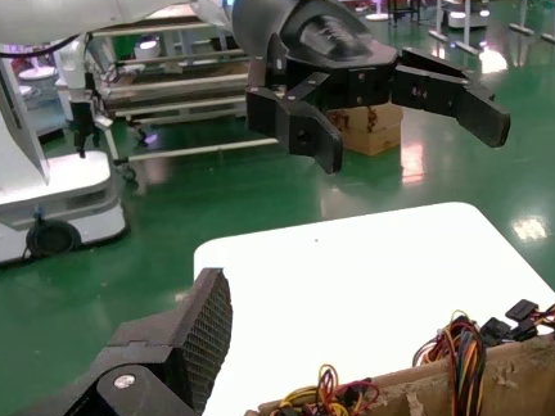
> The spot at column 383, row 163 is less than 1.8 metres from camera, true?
no
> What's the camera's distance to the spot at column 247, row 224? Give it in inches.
Maybe 100 inches.
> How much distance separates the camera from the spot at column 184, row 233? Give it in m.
The camera is 2.50 metres from the spot at column 184, row 233.
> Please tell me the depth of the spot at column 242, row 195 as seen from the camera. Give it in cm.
278 centimetres or so.
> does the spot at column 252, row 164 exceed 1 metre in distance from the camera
yes
